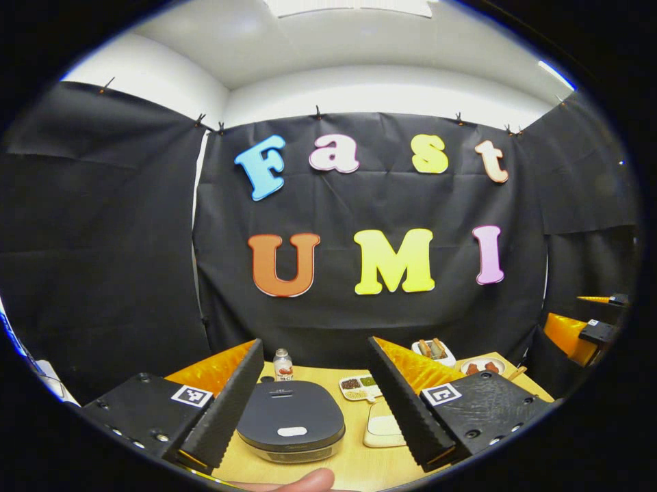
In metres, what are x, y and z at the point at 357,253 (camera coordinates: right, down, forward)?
(0.114, 0.032, 0.848)

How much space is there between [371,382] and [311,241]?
2.102 feet

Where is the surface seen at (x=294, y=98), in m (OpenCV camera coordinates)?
(-0.228, -1.196, 1.211)

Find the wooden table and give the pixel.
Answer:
(356, 465)

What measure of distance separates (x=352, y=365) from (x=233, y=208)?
931 millimetres

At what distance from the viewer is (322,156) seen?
0.905 m

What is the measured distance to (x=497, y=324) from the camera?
0.702m

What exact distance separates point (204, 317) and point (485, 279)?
1.272m

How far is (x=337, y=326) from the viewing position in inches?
31.08

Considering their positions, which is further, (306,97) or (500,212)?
(306,97)

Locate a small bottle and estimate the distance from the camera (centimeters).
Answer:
(282,365), 54.0 centimeters

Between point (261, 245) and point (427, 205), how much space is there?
2.360ft

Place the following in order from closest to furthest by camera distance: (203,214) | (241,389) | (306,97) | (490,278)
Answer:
1. (241,389)
2. (490,278)
3. (203,214)
4. (306,97)

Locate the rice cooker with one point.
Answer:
(291, 424)

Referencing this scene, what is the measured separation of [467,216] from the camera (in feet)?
2.555

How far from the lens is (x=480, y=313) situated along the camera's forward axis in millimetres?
742

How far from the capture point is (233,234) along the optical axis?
90.2cm

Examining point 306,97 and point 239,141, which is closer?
point 239,141

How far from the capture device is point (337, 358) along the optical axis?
769mm

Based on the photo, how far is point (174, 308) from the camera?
727 mm
